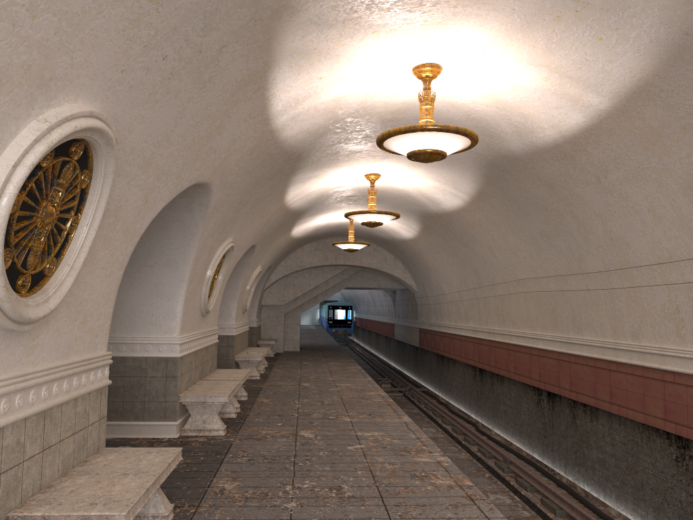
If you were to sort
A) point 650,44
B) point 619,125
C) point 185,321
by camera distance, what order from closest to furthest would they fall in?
1. point 650,44
2. point 619,125
3. point 185,321

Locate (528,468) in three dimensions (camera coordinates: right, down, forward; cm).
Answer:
(305, 350, 1008)

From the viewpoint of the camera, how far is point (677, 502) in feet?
21.8

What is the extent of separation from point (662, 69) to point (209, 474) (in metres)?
5.31

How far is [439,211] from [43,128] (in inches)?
395

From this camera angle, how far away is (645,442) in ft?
23.8

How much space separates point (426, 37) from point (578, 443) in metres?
6.61

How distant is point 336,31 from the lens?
4800mm

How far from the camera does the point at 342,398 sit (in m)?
10.7

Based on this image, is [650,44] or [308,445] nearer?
[650,44]

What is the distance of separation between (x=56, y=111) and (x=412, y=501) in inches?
157

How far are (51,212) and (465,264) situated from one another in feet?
37.1

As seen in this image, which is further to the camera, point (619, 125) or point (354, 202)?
point (354, 202)

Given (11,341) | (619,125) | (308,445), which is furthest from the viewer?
(308,445)

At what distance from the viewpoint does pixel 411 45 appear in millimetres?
5461

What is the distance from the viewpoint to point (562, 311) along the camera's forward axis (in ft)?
30.6

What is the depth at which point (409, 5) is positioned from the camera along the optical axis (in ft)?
15.4

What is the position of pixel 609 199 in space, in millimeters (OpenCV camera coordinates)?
(3025, -697, 6904)

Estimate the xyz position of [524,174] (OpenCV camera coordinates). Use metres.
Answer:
(2.40, -1.16, 8.12)

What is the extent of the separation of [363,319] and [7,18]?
39.4 m

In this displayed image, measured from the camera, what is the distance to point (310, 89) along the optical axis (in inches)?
230

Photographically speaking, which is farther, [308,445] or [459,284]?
[459,284]

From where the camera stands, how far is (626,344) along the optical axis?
7502 mm
